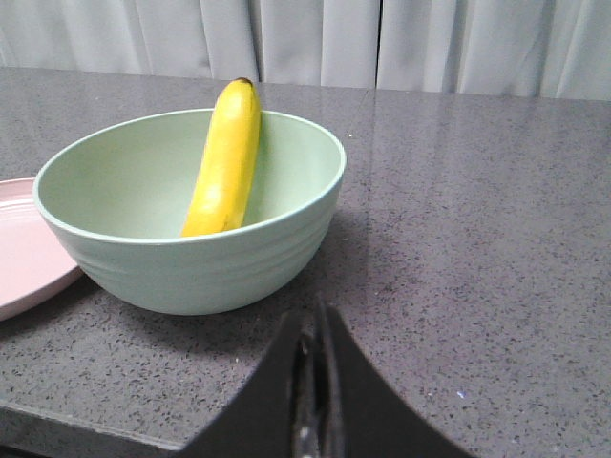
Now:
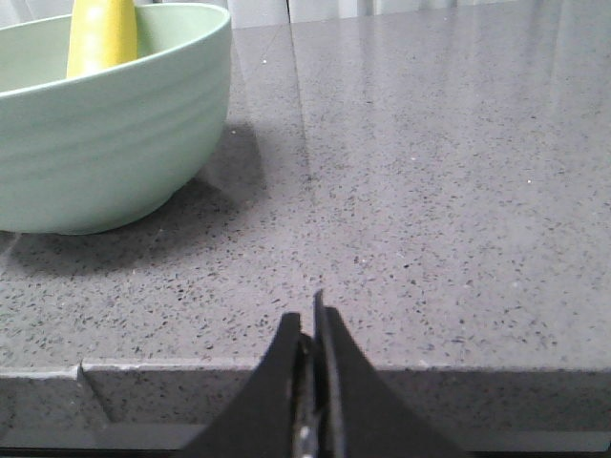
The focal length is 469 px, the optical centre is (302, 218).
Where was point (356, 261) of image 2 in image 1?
[422, 393]
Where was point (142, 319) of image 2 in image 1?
hidden
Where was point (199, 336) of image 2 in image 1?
hidden
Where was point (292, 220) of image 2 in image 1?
[369, 334]
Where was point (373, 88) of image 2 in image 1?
[449, 190]
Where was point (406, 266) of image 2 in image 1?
[464, 408]
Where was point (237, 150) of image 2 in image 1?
[322, 240]
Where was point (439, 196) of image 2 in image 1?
[500, 335]
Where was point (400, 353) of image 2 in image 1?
out of view
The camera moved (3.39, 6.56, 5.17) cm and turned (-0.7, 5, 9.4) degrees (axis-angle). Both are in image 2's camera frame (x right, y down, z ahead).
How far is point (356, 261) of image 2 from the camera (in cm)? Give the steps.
Same point in image 1: (422, 393)
Lens distortion: small
Corrected for the turn = (422, 393) rotated by (0.7, -5, -9.4) degrees = (405, 365)
Parallax in y = 365 − 261 = 104 px
Pixels from centre = 365 − 218 = 147 px
Depth = (focal length × move down − pixels from centre × move ahead) / parallax = (469 × 6.56 − 147 × 5.17) / 104 = (3076.64 − 759.99) / 104 = 2316.65 / 104 = 22.3 cm
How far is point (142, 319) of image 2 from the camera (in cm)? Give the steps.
Same point in image 1: hidden, so can't triangulate
Depth ≈ 21.1 cm
